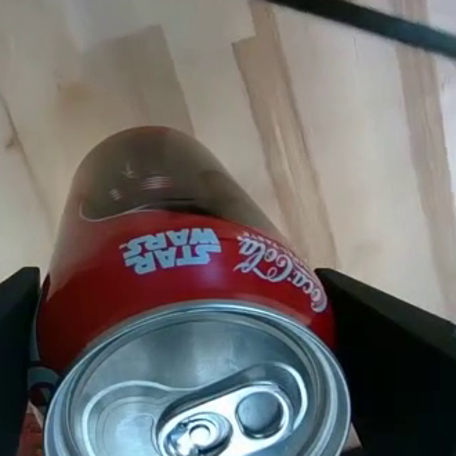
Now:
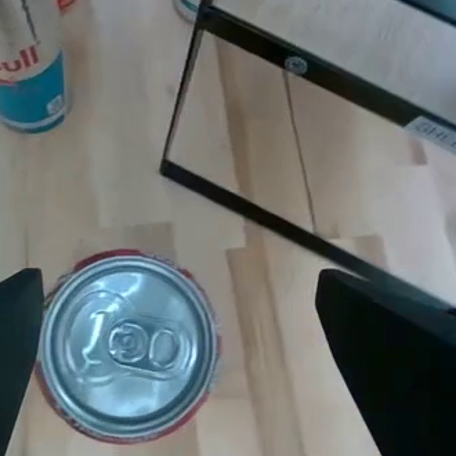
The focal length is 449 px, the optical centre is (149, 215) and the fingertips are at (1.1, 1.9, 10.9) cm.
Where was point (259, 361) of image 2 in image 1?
[282, 163]
